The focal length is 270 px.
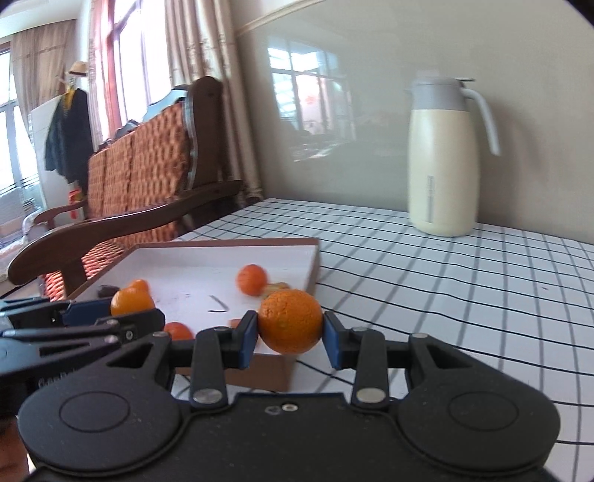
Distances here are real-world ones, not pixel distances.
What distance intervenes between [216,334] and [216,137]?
77.1cm

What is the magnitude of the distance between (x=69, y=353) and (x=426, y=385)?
0.125 meters

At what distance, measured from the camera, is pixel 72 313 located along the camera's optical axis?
13.9cm

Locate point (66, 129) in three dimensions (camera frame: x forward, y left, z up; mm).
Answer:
(1547, 1838, 997)

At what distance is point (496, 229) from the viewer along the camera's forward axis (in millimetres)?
416

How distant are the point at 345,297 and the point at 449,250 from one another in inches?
7.79

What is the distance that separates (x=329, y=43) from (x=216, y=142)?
42.4cm

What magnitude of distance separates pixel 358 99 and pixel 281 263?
432 mm

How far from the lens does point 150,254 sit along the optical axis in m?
0.446

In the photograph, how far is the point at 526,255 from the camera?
32.0 centimetres

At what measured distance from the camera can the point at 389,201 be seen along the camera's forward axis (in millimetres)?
602

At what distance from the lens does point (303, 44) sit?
0.564 metres

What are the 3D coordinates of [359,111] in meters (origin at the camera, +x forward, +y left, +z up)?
(0.562, -0.158, 0.318)

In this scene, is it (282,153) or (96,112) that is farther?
(96,112)

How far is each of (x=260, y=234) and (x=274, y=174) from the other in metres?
0.322

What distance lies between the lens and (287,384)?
20.4 cm

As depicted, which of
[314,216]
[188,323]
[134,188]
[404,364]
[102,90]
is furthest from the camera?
[102,90]

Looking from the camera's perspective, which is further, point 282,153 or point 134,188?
point 134,188

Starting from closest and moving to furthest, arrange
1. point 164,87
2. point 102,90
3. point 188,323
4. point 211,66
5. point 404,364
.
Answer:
1. point 404,364
2. point 188,323
3. point 211,66
4. point 164,87
5. point 102,90

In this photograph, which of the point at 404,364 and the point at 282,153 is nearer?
the point at 404,364

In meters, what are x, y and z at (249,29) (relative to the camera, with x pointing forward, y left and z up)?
(0.629, 0.123, 0.664)

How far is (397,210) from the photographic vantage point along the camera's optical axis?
598mm

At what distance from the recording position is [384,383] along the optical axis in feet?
0.199
